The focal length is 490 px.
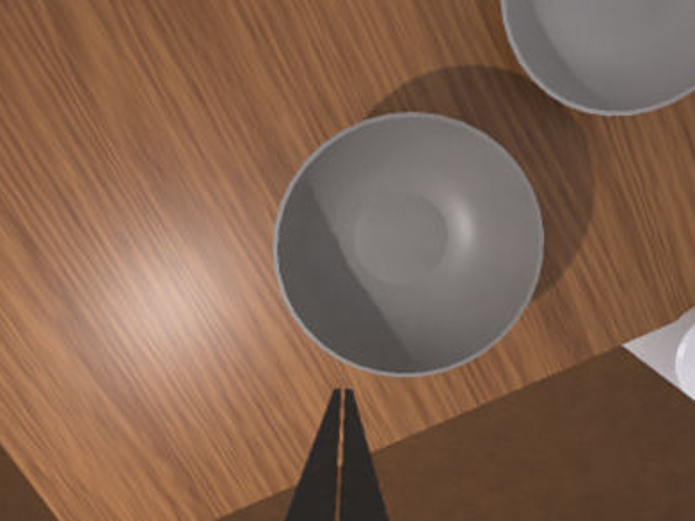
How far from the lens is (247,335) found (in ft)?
1.364

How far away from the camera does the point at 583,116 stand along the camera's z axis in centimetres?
36.9

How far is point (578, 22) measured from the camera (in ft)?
1.154

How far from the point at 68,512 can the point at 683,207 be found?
1.982ft

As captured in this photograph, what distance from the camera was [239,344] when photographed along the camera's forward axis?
418mm

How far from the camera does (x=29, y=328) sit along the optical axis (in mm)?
421

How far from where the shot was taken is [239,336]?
41.7 centimetres

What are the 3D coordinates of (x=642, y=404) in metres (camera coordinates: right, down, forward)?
(0.679, 0.333, 1.116)

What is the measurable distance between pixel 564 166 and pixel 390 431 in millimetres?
263

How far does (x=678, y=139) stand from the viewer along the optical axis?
37.0 cm

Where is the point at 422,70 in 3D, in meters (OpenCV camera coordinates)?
(0.055, -0.139, 0.366)

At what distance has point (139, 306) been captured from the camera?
1.357ft

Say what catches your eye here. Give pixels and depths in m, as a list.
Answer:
- bowl (407, 244): 0.390 m
